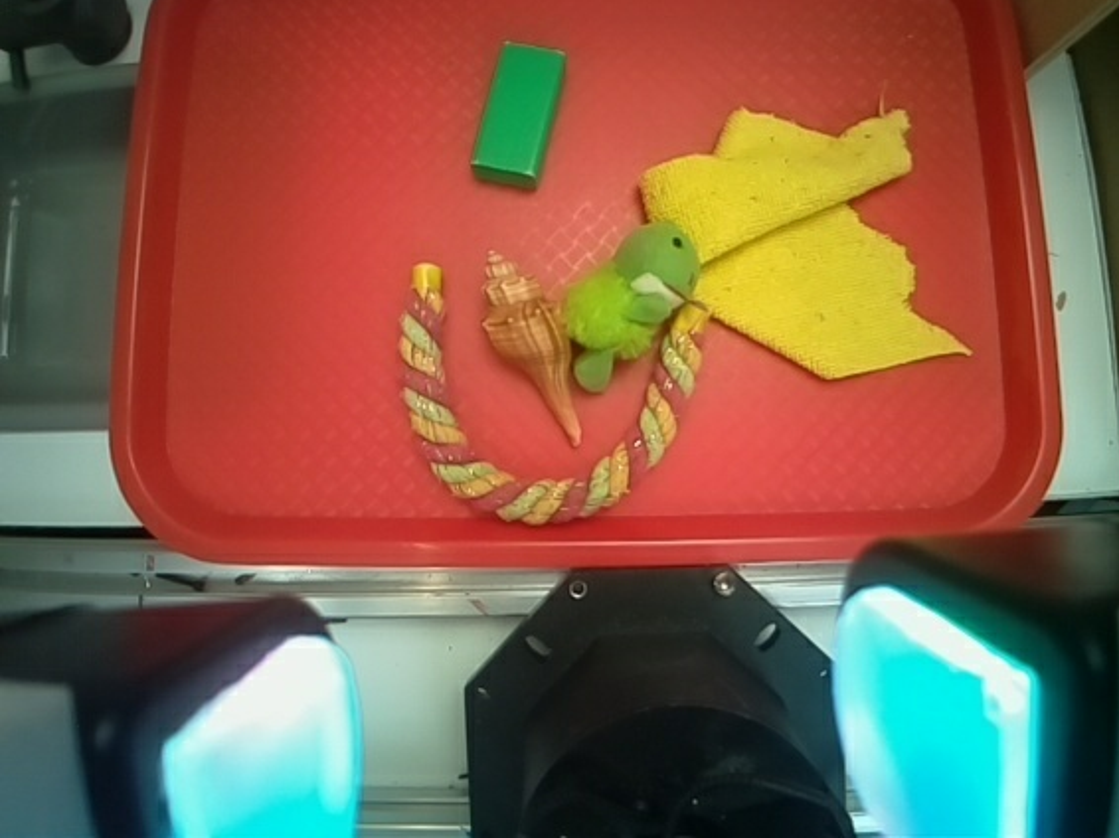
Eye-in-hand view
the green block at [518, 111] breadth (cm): 3
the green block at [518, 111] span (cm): 7
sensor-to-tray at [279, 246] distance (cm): 29
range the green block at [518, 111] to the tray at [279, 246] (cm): 13
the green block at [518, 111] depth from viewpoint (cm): 29
